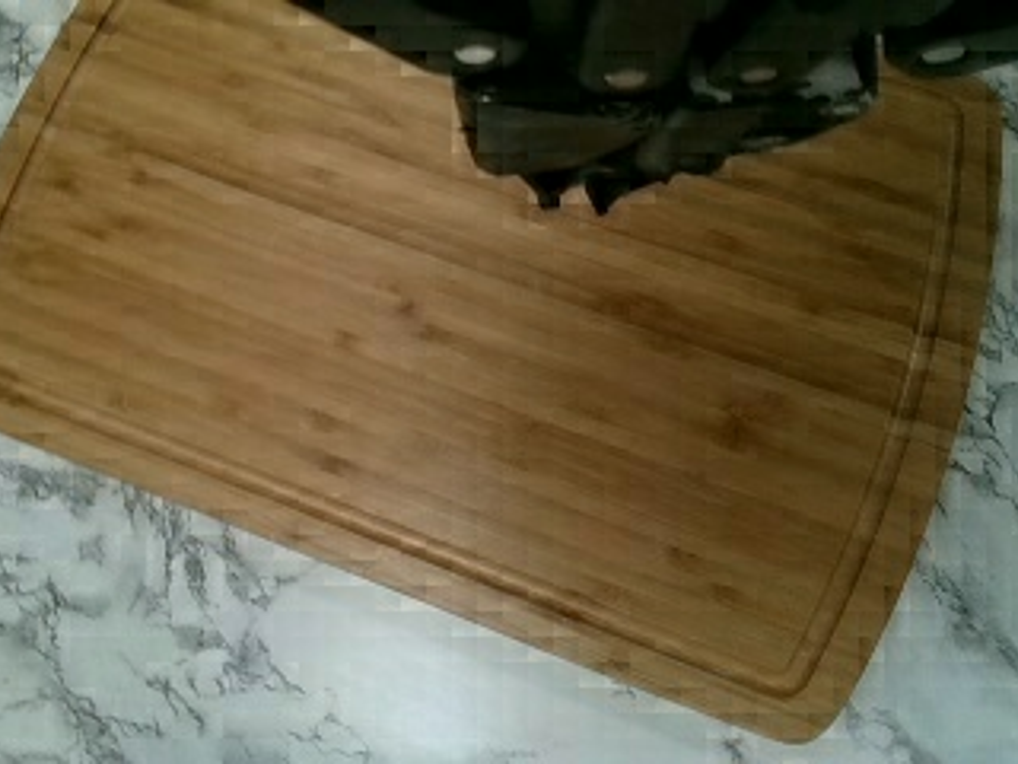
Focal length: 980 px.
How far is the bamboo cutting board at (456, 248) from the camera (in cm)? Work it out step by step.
Actual span ≈ 41.7 cm
Edge pixels: (37, 86), (948, 439)
Apparent span = √((948 − 37)² + (439 − 86)²) = 977 px
Distance = focal length × actual span / apparent span = 980 × 41.7 / 977 = 41.8 cm
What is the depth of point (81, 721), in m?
0.397
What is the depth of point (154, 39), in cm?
45.6
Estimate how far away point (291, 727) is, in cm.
39.0
